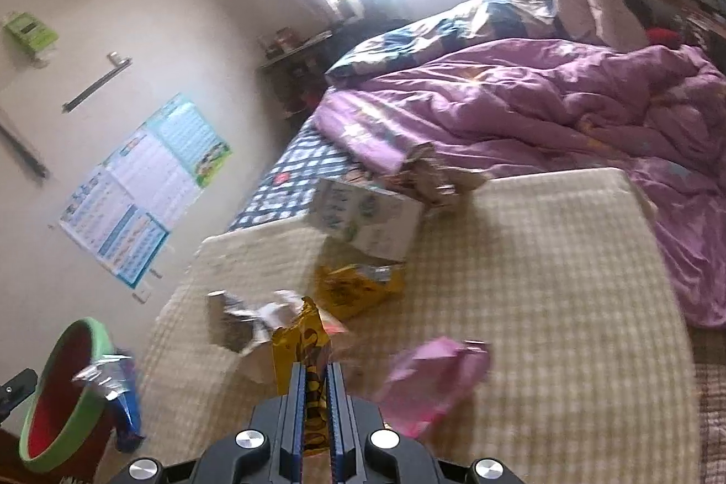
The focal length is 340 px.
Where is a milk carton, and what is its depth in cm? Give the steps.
Pixel: (367, 219)
Opposite edges: (353, 248), (373, 187)
Size in the image = √((373 − 353)² + (248 − 187)²) = 64 px
Actual size ≈ 5.3 cm
Distance from the camera = focal length × actual size ÷ size in the image = 340 × 5.3 ÷ 64 = 28.2 cm
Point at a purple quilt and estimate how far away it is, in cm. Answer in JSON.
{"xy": [560, 101], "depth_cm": 59.1}
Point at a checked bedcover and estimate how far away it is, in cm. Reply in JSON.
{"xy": [533, 305], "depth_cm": 20.1}
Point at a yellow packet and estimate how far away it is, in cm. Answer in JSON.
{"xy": [356, 285], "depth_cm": 25.6}
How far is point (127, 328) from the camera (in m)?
1.578
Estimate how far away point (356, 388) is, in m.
0.234
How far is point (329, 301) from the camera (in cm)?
28.0
